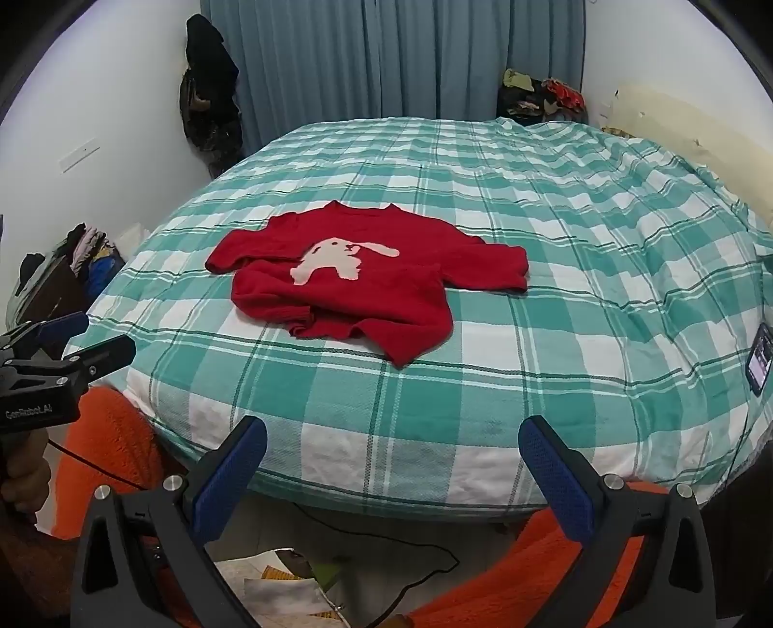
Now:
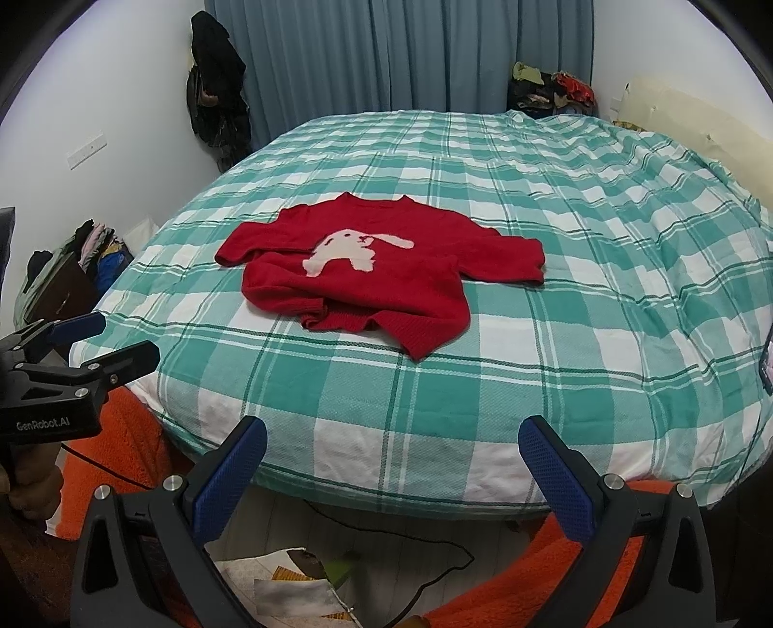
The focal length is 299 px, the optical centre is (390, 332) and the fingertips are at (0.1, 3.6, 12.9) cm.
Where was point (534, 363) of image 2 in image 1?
[515, 369]
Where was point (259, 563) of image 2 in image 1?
[249, 563]
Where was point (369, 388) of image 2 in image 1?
[353, 393]
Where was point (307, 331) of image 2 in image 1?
[294, 338]
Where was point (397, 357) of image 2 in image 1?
[381, 364]
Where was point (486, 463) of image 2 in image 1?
[468, 466]
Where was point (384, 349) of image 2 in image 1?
[369, 356]
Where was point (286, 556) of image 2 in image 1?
[275, 556]
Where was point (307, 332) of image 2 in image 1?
[295, 339]
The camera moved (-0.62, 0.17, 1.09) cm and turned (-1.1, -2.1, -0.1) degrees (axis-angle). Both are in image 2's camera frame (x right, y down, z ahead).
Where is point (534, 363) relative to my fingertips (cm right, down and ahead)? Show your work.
Match in image 1: (515, 369)
Lens distortion: small
Without the rotation = (515, 369) rotated by (1.1, 2.1, 0.1) degrees = (528, 364)
Shift in x = 528 - 534 = -6 px, too small to triangulate
Depth: about 32.6 cm
Right of the camera: about 17.2 cm
Down from the camera: about 3.8 cm
From the fingertips = (right, down, depth) - fingertips = (17.2, 3.8, 32.6) - (0.1, 3.6, 12.9) = (17.1, 0.2, 19.7) cm
Between the fingers? no
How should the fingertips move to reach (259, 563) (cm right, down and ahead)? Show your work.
Match in image 1: (249, 563)
Lens distortion: too large to triangulate
Depth: about 19.5 cm
Right of the camera: about -12.2 cm
Down from the camera: about 21.5 cm
From the fingertips = (right, down, depth) - fingertips = (-12.2, 21.5, 19.5) - (0.1, 3.6, 12.9) = (-12.3, 17.9, 6.6) cm
Between the fingers? no
